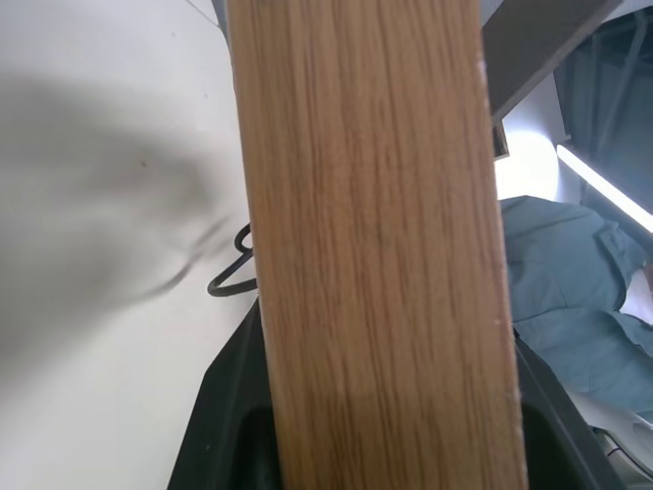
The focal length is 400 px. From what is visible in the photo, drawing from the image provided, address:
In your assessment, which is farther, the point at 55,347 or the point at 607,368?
the point at 607,368

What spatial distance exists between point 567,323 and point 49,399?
2.814 ft

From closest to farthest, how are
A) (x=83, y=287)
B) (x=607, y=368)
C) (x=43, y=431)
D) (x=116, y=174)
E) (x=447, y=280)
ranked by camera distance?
(x=447, y=280) → (x=43, y=431) → (x=83, y=287) → (x=116, y=174) → (x=607, y=368)

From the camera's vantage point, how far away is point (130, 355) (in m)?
0.223

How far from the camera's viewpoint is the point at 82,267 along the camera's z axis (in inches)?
8.18

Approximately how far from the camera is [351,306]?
59mm

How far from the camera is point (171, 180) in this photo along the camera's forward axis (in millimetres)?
321

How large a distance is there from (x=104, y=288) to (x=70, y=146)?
3.26 inches

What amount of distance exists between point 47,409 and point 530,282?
845 millimetres

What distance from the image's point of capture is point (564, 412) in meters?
0.065

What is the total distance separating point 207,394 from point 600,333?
90.7 cm

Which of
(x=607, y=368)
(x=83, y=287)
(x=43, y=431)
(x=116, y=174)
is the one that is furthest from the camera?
(x=607, y=368)

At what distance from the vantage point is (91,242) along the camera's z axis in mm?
219

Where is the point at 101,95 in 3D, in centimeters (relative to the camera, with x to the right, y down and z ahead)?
(-14.9, -10.0, 26.4)

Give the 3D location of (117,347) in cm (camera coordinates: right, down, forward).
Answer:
(-11.3, 5.5, 21.6)

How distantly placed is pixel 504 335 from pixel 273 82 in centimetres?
5.0

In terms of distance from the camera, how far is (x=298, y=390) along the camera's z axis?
5.9 centimetres

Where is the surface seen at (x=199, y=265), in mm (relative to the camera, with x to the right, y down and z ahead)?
(-101, 16, 322)

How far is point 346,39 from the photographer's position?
5.9cm

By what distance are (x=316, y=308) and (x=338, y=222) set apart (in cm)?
1.3

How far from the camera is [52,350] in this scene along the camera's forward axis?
17.8 cm

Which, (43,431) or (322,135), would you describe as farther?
(43,431)

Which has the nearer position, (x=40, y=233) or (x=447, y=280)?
(x=447, y=280)
